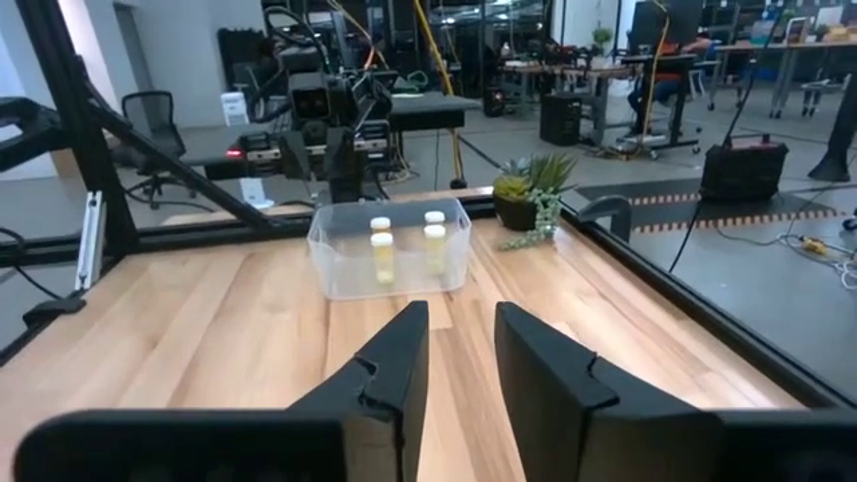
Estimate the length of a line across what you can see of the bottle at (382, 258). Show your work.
Actual span ≈ 6.2 cm
Endpoints: (381, 233), (384, 282)
Span in the image = √((384 - 381)² + (282 - 233)²) = 49 px
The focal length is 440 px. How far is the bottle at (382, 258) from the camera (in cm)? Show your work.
Depth = focal length · actual span / span in the image = 440 · 6.2 / 49 = 55.7 cm
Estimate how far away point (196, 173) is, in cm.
67.2
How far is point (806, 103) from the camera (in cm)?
443.3
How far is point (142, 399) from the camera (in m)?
0.387
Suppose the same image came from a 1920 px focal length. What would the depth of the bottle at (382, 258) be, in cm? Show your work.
Depth = focal length · actual span / span in the image = 1920 · 6.2 / 49 = 242.9 cm
